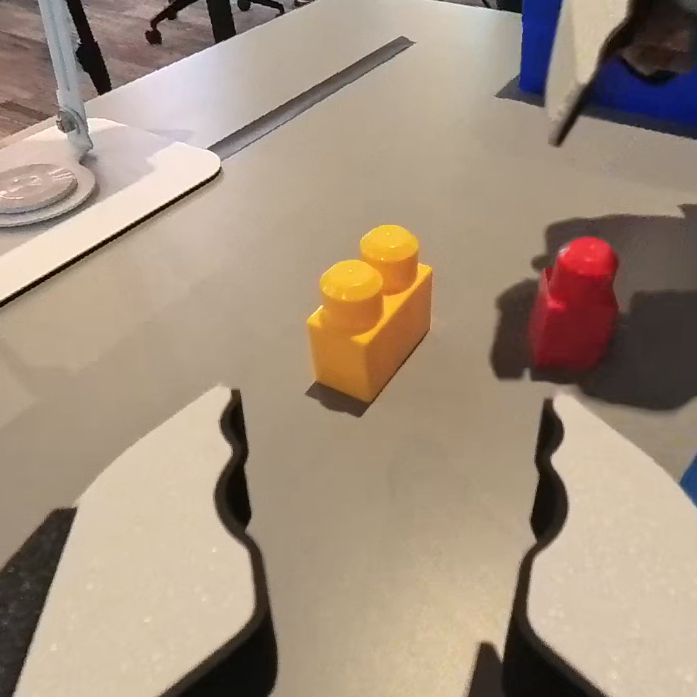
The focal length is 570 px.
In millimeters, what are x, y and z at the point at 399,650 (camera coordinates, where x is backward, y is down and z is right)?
(-181, 105, 18)

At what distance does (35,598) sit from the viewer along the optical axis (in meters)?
0.07

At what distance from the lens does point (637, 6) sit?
22.8 cm

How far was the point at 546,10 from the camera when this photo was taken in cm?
48.9

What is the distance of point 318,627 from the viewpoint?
19.0 centimetres

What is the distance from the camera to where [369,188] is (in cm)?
42.6

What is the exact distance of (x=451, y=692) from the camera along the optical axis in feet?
0.56

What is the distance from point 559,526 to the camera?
0.277 feet

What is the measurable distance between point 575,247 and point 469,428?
0.09 m

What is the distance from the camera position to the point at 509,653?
2.80 inches

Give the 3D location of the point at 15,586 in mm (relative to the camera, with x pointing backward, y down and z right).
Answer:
(-76, 32, -43)

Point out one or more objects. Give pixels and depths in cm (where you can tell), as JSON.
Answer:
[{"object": "dark groove", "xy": [309, 94], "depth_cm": 55.6}, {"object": "red one-stud block", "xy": [575, 309], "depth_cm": 25.3}, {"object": "yellow two-stud block", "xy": [370, 320], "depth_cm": 24.9}, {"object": "grey table", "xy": [13, 455], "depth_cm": 26.2}, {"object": "blue bin", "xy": [696, 81]}]
